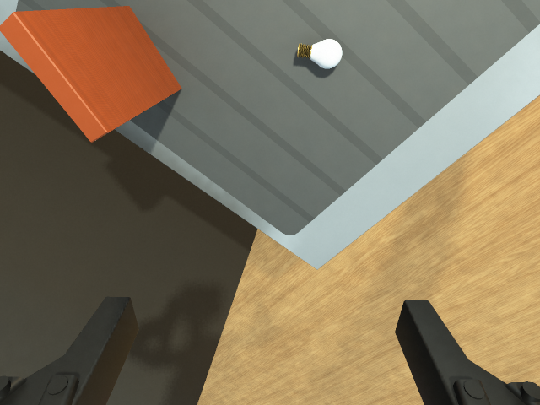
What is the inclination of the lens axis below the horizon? 56 deg
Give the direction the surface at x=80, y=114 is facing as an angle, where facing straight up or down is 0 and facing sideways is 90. 0 deg
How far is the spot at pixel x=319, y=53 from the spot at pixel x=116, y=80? 165 millimeters
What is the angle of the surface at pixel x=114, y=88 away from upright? 0 deg
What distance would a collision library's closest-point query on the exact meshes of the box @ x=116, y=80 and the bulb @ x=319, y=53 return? 123 millimeters
